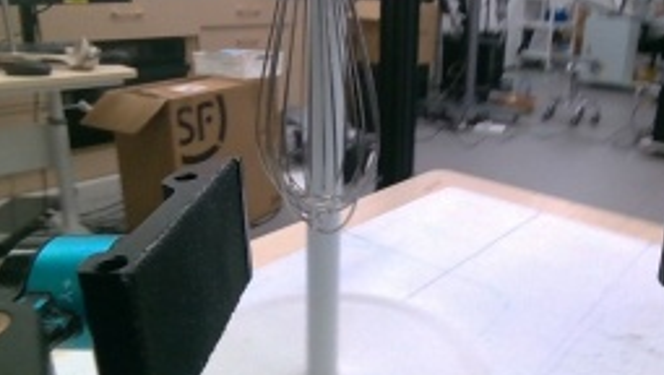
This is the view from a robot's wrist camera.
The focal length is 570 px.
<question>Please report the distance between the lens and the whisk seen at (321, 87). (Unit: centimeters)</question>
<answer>29.2</answer>
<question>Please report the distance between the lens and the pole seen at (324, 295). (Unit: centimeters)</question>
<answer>33.6</answer>
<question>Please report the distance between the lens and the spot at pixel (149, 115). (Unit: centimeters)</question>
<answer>171.7</answer>
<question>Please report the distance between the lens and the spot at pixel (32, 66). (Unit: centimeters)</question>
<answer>145.3</answer>
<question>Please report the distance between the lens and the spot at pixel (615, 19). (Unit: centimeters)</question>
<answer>429.9</answer>
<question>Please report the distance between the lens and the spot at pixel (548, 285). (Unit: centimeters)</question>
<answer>48.1</answer>
